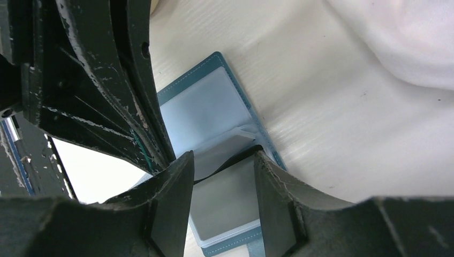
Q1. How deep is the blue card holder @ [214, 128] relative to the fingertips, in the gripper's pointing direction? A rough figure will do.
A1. 5 cm

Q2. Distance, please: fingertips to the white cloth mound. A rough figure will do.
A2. 13 cm

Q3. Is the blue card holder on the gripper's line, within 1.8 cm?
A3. no

